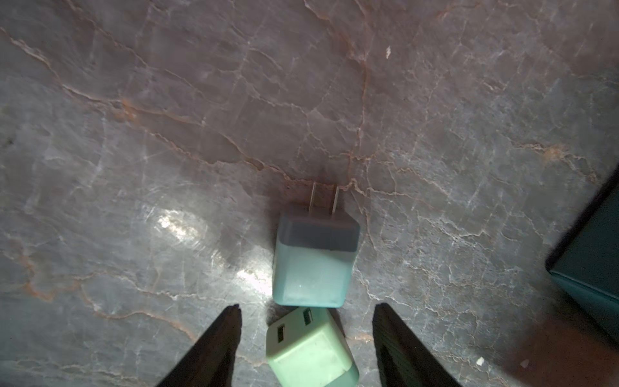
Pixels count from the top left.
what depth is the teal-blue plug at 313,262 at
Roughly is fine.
roughly 4 in
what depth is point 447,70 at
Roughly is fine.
roughly 5 in
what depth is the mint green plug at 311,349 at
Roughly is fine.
roughly 5 in
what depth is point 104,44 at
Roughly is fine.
roughly 4 in
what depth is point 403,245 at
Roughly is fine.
roughly 6 in
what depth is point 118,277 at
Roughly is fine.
roughly 5 in
